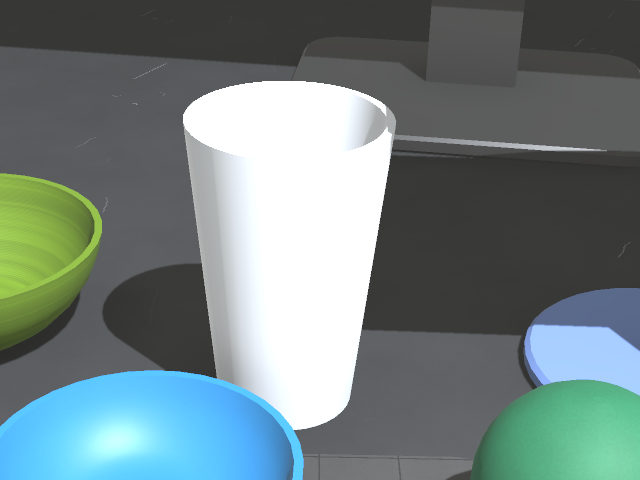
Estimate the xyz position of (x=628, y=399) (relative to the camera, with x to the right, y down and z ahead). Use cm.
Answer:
(8.8, 4.5, 33.1)

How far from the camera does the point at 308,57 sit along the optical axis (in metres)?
0.753

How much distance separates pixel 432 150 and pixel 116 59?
0.800 feet

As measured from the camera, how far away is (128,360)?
1.502 feet

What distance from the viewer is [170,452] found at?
0.397 meters

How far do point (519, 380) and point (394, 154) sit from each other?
0.719 ft

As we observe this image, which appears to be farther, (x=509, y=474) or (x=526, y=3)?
(x=526, y=3)

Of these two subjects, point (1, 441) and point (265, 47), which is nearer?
point (1, 441)

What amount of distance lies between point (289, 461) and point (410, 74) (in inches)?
16.10

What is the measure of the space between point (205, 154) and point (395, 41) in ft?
1.437

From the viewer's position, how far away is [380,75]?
72.7cm

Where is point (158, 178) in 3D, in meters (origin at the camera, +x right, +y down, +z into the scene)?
(-0.084, -0.032, 0.607)

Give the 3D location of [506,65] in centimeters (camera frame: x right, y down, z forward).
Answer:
(11.4, -10.6, 70.9)

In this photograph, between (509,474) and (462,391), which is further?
(462,391)

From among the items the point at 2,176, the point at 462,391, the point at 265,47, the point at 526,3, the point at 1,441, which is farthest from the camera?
the point at 526,3

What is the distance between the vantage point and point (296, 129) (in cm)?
42.6

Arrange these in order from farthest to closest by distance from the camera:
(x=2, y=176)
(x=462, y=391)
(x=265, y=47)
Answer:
(x=265, y=47) > (x=2, y=176) > (x=462, y=391)

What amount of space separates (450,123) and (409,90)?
0.055m

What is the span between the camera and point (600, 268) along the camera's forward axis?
1.756ft

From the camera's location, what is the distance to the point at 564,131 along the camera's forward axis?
654 millimetres

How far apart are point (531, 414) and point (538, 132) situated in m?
0.345

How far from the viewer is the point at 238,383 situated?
41.6 cm

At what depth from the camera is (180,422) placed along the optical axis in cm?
40.0
